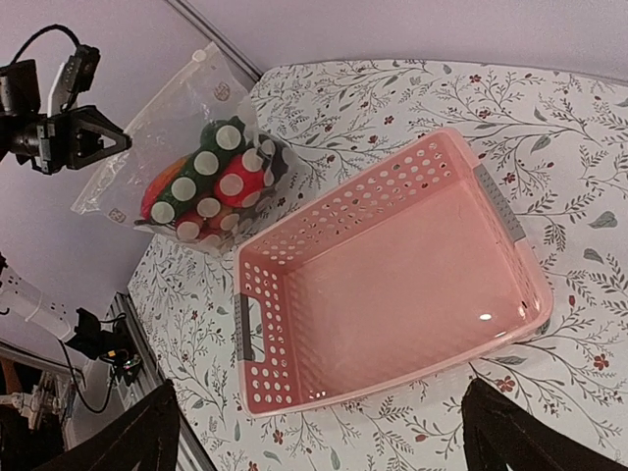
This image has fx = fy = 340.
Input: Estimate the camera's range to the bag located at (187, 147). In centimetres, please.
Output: approx. 37.8 cm
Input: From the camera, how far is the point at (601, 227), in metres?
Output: approx. 0.241 m
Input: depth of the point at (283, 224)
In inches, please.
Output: approx. 14.9 in
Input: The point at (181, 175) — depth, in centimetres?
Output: approx. 38.6 cm
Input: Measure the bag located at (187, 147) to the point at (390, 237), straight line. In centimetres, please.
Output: approx. 26.6 cm
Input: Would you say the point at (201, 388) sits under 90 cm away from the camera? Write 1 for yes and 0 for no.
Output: 1
